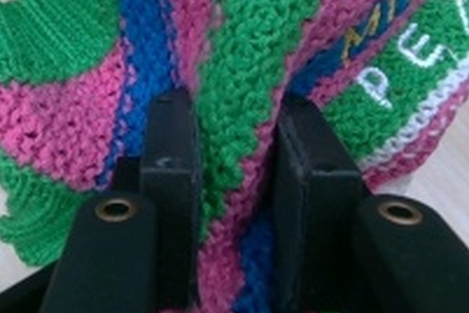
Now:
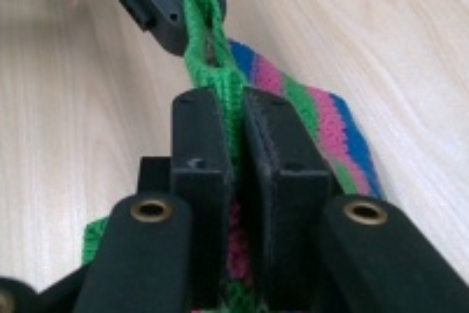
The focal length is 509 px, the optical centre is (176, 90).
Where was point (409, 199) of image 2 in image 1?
hidden
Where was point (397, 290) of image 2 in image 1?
on the gripper
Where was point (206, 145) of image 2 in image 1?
on the gripper
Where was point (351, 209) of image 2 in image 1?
on the gripper
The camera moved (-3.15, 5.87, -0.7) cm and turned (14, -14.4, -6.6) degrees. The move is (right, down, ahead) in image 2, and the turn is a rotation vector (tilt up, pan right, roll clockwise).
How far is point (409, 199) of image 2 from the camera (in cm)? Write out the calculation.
Same point in image 1: hidden, so can't triangulate
Estimated depth: about 23.0 cm
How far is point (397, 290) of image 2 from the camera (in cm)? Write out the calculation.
Same point in image 1: it moves with the camera, so can't triangulate
Estimated depth: about 5.3 cm
